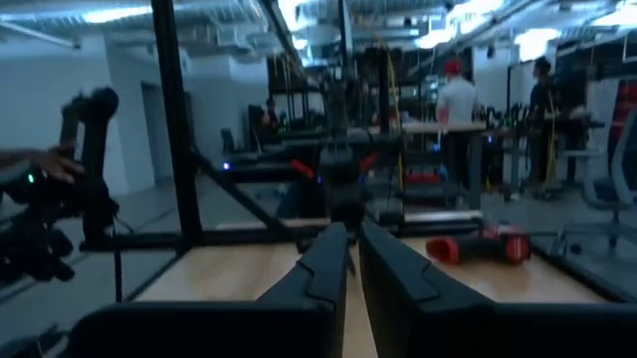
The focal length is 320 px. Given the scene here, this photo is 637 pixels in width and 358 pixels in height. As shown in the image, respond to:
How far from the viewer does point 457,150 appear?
298.4 centimetres

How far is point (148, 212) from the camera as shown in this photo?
3.959m

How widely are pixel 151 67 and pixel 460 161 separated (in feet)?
16.970

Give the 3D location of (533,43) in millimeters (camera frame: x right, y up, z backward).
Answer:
(3104, 2007, -4672)

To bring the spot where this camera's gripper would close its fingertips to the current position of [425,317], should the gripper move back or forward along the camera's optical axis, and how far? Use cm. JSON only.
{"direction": "back", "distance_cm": 5.3}

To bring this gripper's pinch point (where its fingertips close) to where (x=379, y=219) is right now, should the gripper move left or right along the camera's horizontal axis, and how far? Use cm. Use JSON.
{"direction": "right", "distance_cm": 9.0}

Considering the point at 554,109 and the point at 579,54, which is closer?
the point at 554,109

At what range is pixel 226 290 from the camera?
0.541 metres

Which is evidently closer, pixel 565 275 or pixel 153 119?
pixel 565 275

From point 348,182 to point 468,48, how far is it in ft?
17.047

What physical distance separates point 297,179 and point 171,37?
1.968 feet

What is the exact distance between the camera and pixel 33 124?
4.235m

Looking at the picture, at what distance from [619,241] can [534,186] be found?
142.6cm

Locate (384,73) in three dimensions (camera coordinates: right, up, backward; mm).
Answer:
(282, 479, -1438)

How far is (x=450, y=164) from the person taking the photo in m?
3.178

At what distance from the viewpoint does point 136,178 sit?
200.12 inches

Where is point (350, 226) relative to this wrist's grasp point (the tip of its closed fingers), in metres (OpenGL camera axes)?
(0.040, -0.060, -0.446)

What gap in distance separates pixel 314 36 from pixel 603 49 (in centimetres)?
395.5

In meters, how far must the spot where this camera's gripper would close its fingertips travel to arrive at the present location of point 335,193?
0.455

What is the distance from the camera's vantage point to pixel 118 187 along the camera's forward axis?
4.819 metres

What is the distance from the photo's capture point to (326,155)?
0.575m

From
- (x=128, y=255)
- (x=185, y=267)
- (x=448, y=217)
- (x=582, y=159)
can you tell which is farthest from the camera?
(x=582, y=159)

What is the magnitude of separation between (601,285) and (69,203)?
1004 mm

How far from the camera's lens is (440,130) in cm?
252.5

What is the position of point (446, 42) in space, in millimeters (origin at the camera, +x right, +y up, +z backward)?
(1906, 2111, -4900)

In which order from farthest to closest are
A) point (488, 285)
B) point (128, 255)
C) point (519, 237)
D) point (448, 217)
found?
1. point (448, 217)
2. point (128, 255)
3. point (519, 237)
4. point (488, 285)

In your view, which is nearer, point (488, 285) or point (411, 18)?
point (488, 285)
